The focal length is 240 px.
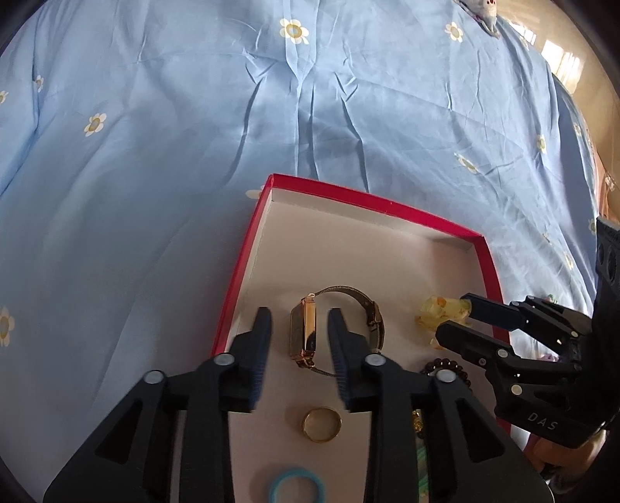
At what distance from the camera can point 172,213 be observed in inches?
6.94

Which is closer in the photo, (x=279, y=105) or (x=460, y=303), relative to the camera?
(x=460, y=303)

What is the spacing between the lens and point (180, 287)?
0.132 m

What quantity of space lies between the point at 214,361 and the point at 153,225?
144 millimetres

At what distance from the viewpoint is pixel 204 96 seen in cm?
25.4

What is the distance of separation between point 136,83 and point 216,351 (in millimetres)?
389

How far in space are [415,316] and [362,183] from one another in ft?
0.465

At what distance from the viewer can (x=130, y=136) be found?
22.8cm

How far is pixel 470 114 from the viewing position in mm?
298

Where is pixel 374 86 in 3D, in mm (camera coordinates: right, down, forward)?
(116, -258, 286)

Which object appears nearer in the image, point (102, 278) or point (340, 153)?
point (102, 278)

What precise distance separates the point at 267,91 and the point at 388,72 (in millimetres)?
197

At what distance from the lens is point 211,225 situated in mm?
164

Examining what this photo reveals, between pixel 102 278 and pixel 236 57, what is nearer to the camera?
pixel 102 278

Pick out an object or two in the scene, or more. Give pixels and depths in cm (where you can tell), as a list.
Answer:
- gold watch [304, 332]: 11.7 cm
- blue ring [296, 485]
- red box [248, 255]: 14.1 cm
- gold ring [321, 425]

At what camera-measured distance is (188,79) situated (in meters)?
0.240

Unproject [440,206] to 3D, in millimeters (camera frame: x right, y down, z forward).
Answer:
(151, -51, 221)

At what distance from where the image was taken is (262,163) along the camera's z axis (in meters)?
0.238
